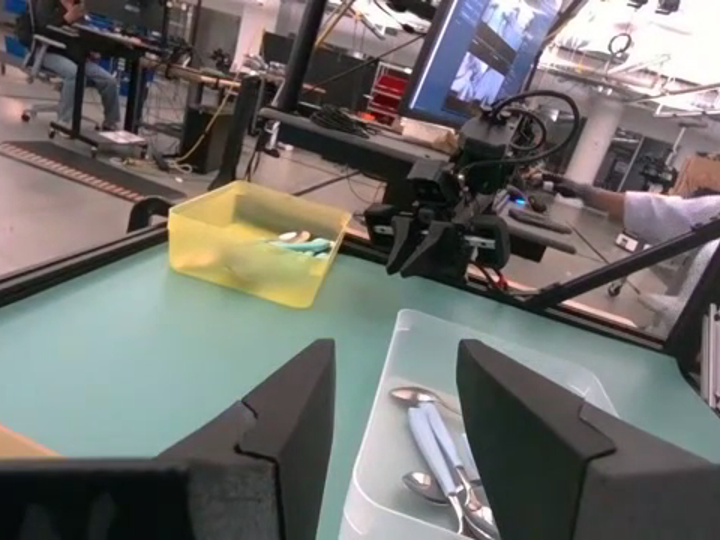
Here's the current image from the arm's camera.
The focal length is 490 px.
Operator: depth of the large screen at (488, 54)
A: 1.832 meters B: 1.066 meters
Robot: B
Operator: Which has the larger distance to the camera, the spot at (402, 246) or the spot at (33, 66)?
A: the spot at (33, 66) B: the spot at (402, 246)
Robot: A
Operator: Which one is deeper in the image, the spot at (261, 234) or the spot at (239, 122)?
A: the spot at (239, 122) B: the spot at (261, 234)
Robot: A
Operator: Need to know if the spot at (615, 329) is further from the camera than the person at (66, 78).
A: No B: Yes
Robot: A
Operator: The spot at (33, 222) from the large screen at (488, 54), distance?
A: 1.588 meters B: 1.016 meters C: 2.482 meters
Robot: C
